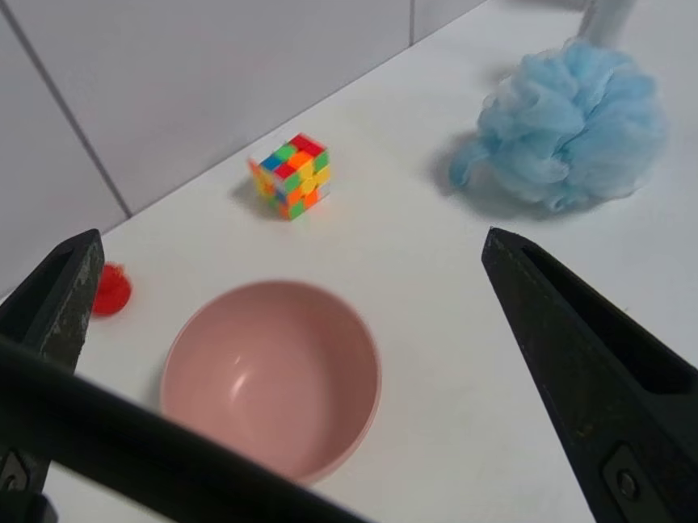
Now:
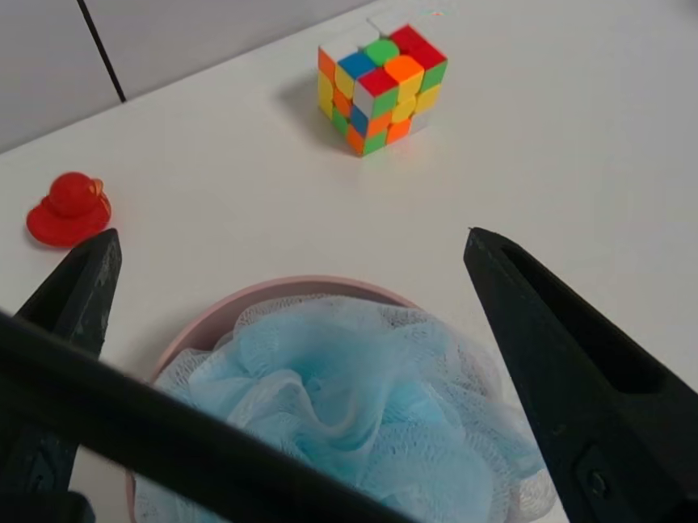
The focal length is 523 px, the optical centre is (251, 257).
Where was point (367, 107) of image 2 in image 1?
[283, 187]
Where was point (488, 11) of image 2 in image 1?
[363, 112]
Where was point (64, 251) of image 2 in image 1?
[103, 319]
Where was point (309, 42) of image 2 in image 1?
[248, 155]
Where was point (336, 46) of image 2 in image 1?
[259, 155]
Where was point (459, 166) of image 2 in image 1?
[355, 213]
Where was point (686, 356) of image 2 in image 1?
hidden
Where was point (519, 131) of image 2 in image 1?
[392, 184]
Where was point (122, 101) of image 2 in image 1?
[128, 217]
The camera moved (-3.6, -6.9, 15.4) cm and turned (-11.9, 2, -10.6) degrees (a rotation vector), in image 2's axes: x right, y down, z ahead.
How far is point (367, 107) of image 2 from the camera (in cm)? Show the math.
In image 1: (283, 187)
Lens distortion: small
With the camera's turn undone = (283, 187) rotated by (11.9, -2, 10.6) degrees = (289, 78)
Shift in x = 289 - 367 = -78 px
Pixels from centre = 289 - 251 = 38 px
Depth = (focal length * move right - pixels from centre * move ahead) / shift = (523 * (-3.6) - 38 * 15.4) / (-78) = (-1882.8 - 585.2) / (-78) = -2468 / (-78) = 31.6 cm
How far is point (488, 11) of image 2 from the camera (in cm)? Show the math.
In image 1: (363, 112)
Lens distortion: small
With the camera's turn undone = (363, 112) rotated by (11.9, -2, 10.6) degrees = (389, 12)
Shift in x = 389 - 488 = -99 px
Pixels from centre = 389 - 251 = 138 px
Depth = (focal length * move right - pixels from centre * move ahead) / shift = (523 * (-3.6) - 138 * 15.4) / (-99) = (-1882.8 - 2125.2) / (-99) = -4008 / (-99) = 40.5 cm
